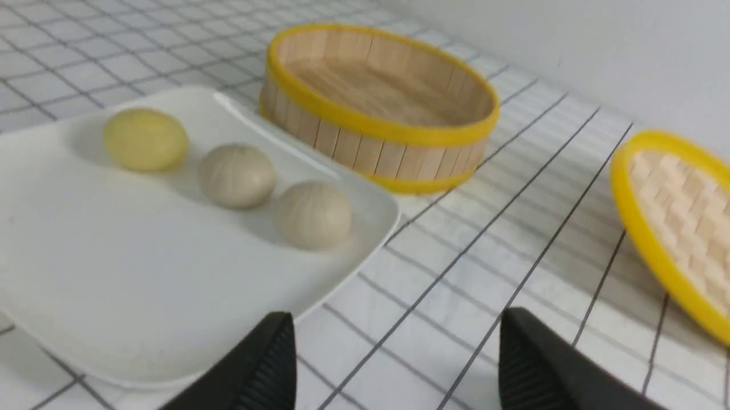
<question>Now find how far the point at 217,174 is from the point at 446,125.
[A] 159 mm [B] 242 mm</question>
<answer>B</answer>
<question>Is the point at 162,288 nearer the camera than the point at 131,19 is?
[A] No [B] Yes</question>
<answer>B</answer>
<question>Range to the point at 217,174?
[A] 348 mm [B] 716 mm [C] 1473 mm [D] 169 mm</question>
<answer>A</answer>
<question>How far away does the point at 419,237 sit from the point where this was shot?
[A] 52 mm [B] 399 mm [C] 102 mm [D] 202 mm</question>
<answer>B</answer>
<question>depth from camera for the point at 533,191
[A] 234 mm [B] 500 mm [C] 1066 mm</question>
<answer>B</answer>
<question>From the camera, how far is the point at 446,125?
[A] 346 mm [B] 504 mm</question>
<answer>B</answer>
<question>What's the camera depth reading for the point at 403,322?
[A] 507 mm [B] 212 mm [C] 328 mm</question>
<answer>C</answer>
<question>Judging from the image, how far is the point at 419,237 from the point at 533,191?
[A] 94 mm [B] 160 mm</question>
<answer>B</answer>
